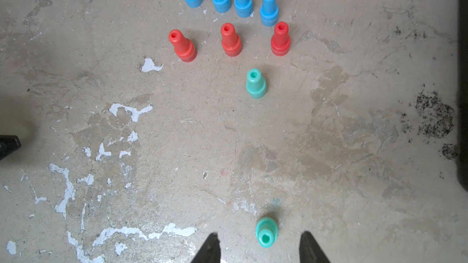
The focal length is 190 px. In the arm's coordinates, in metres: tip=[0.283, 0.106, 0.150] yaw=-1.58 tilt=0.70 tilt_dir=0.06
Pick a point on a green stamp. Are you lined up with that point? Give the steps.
Green stamp: at (265, 232)
Where the gripper would land if lowered vertically: (266, 208)
Error right in the picture ≈ 0.000 m
Error up in the picture ≈ -0.018 m
Picture right, in the arm's axes = (cos(yaw), sin(yaw)) = (cos(-1.58), sin(-1.58)) = (-0.009, -1.000)
Picture up, in the arm's axes = (-sin(yaw), cos(yaw)) = (1.000, -0.009)
Move = error right · picture right + error up · picture up = 0.000 · (-0.009, -1.000) + (-0.018) · (1.000, -0.009) = (-0.018, 0.000) m
New position = tip + move = (0.283, 0.106) + (-0.018, 0.000) = (0.265, 0.106) m
Length of the move = √((-0.018)² + 0.000²) = 0.018 m
Lined up (within 0.02 m)? 0.018 < 0.02, so yes
